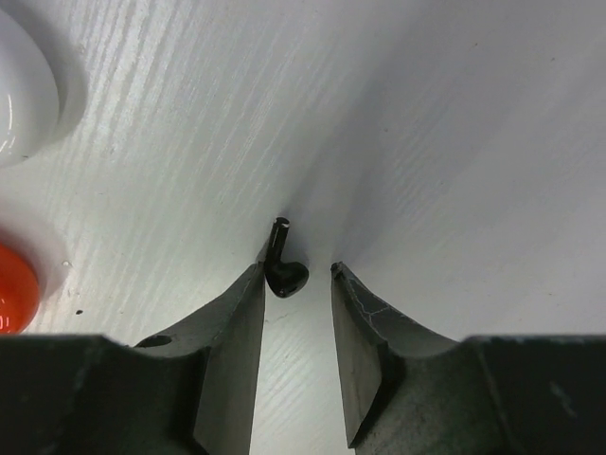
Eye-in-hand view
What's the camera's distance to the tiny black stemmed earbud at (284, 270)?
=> Around 146 millimeters.
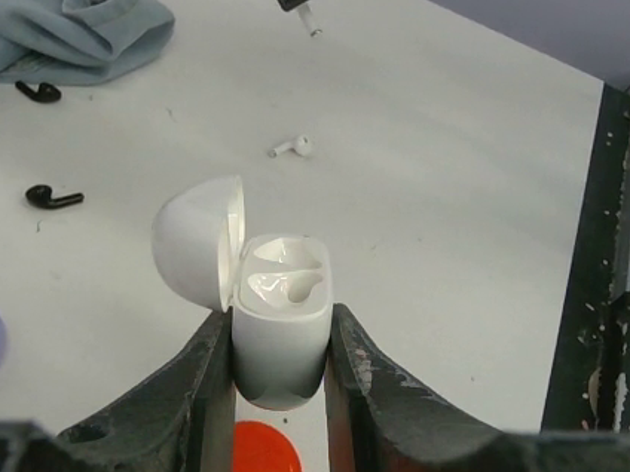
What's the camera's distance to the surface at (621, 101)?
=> Around 637 millimeters.
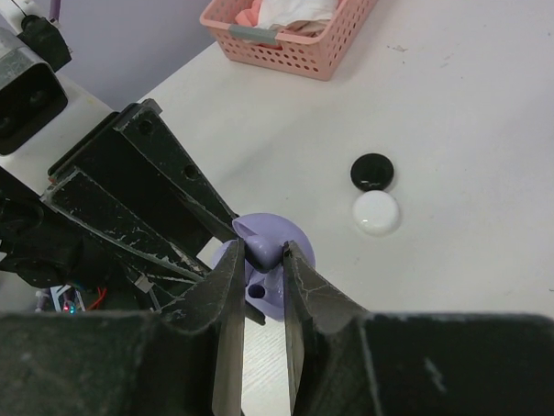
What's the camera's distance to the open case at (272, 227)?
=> Around 157 millimeters.
